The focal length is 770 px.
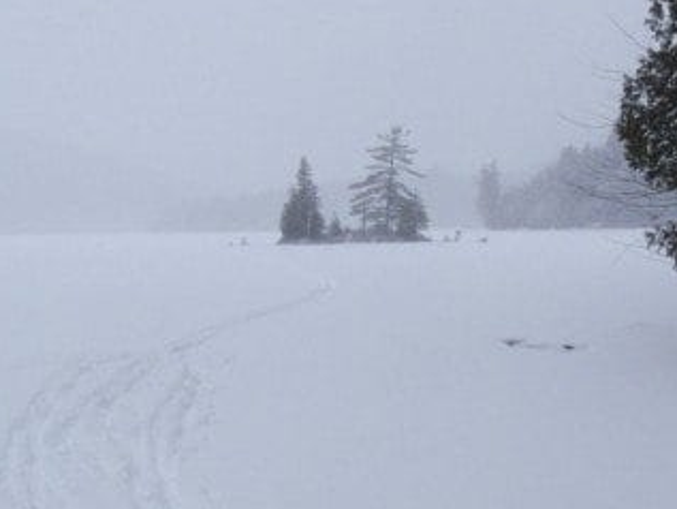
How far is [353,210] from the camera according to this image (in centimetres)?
5283

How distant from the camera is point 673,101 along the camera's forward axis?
8720mm

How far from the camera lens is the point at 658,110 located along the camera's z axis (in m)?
8.81

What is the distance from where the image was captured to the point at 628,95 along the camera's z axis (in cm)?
929

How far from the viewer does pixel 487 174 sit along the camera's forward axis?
75.4m

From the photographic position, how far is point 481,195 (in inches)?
2988

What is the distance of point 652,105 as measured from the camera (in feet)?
29.5

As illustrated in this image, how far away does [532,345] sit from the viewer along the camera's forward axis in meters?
10.4
